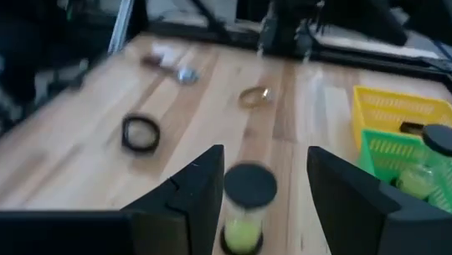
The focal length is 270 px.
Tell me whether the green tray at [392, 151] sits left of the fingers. No.
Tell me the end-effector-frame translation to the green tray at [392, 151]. Right 193mm; down 124mm; forward 226mm.
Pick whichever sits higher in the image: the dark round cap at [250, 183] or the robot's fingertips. The robot's fingertips.
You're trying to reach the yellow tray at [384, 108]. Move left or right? Right.
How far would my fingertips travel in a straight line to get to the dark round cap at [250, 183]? 127mm.
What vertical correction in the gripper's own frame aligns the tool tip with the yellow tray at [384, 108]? Down 102mm.
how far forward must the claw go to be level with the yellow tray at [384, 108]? 333mm.
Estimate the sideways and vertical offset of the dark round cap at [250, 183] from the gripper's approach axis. Left 2mm; down 82mm.
